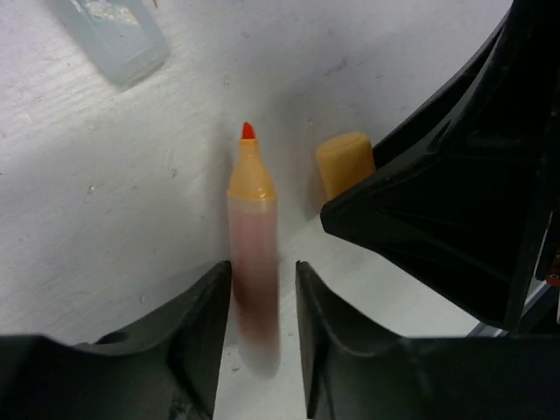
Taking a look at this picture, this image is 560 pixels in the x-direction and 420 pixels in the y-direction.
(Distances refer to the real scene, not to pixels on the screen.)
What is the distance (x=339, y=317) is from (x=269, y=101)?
0.10m

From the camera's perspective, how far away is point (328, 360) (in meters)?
0.07

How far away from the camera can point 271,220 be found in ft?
0.44

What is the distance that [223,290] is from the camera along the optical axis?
5.22 inches

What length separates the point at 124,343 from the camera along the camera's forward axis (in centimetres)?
7.1

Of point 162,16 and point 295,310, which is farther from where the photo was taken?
point 295,310

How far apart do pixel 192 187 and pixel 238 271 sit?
0.04 meters

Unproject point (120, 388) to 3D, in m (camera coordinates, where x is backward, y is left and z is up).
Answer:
(-0.047, 0.023, -0.025)

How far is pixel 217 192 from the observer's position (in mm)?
143

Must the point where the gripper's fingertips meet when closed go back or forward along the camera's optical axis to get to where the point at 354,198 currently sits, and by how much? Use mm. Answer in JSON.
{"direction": "back", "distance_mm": 22}

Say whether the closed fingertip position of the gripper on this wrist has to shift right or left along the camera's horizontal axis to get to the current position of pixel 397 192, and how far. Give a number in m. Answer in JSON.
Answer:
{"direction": "right", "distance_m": 0.045}

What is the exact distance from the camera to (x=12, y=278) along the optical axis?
116 mm

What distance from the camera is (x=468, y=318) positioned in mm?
248

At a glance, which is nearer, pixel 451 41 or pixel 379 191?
pixel 379 191

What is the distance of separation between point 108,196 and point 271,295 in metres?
0.07

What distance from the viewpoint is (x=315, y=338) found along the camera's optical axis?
0.08m

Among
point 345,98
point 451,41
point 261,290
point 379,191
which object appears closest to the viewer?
point 379,191

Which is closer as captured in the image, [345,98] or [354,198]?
[354,198]

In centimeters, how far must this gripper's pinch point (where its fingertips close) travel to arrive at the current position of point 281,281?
2.1

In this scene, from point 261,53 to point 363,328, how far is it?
0.11 meters

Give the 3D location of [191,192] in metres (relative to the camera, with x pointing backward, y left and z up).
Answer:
(-0.138, 0.038, 0.008)

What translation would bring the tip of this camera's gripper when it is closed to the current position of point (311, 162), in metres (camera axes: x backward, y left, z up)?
(-0.012, -0.021, 0.048)

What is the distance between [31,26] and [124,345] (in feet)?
0.34

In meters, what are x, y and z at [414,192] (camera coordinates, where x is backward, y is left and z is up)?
(-0.107, -0.040, 0.006)

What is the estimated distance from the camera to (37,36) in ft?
0.35

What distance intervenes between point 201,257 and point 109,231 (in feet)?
0.12

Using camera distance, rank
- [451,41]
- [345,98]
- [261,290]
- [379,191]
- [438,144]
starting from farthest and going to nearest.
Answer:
[451,41]
[345,98]
[261,290]
[379,191]
[438,144]
